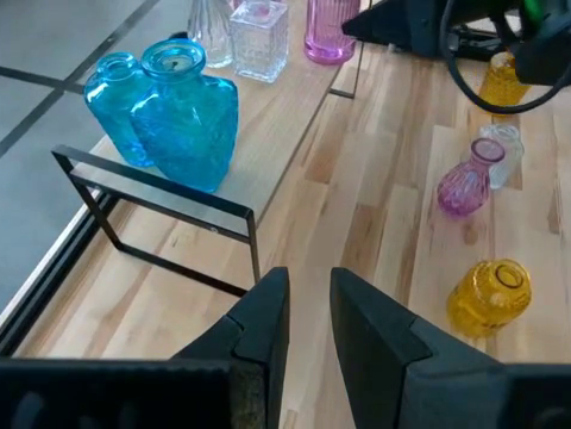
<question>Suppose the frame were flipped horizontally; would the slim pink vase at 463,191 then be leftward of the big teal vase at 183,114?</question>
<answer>Yes</answer>
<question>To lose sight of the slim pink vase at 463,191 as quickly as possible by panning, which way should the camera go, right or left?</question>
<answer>Left</answer>
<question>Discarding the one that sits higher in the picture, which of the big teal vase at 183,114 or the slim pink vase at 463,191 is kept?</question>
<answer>The slim pink vase</answer>
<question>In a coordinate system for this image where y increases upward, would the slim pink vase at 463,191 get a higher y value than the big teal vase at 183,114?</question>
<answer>No</answer>
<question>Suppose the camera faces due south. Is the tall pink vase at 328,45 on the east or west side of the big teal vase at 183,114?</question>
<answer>West</answer>
